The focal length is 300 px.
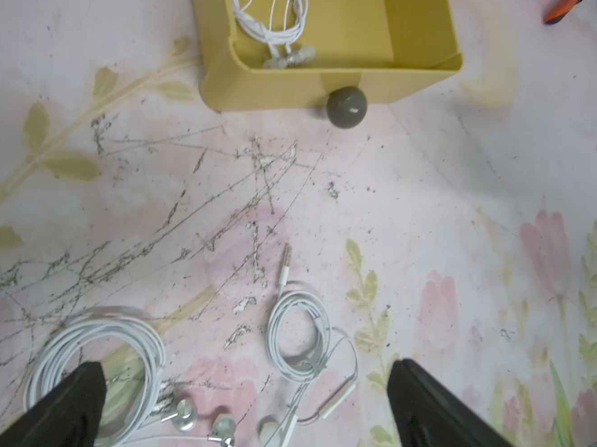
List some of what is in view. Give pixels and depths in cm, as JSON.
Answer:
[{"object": "table", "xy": [428, 224], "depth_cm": 31.4}]

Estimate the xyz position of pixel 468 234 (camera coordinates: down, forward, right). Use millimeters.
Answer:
(9, 345, 169)

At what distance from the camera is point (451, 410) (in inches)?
3.22

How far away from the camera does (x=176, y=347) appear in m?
0.18

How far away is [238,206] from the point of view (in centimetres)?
20.8

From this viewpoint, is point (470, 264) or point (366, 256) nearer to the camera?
point (366, 256)

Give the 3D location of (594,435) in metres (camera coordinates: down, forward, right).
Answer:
(0.235, 0.441, 0.343)

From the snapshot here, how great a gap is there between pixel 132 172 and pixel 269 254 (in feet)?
0.35

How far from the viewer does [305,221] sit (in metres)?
0.24

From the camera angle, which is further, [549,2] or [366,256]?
[549,2]

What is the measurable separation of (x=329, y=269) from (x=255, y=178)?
0.293 feet

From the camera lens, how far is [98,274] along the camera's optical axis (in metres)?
0.16

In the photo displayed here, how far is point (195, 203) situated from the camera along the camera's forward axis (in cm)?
19.2

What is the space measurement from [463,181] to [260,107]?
0.24 m

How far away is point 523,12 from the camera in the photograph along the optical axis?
0.45m

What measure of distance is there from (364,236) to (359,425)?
0.14 meters

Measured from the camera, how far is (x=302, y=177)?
0.24m

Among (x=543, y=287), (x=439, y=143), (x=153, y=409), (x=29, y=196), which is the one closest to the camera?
(x=29, y=196)
